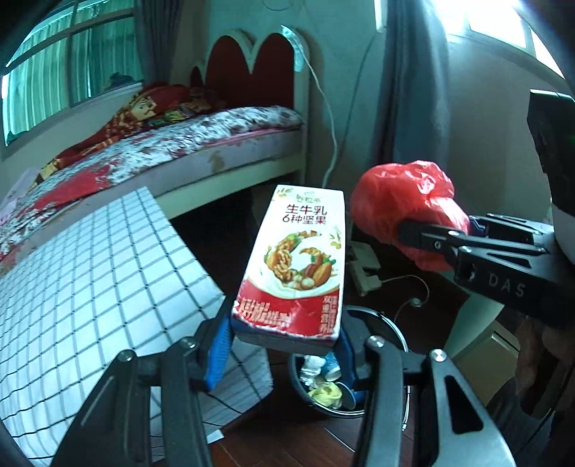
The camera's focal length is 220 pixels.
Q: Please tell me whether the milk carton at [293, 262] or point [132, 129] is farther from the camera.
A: Point [132, 129] is further away.
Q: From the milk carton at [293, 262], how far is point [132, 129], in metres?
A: Roughly 1.500m.
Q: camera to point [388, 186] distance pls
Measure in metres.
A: Roughly 0.135m from the viewpoint.
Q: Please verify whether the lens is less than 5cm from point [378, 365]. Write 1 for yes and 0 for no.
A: 0
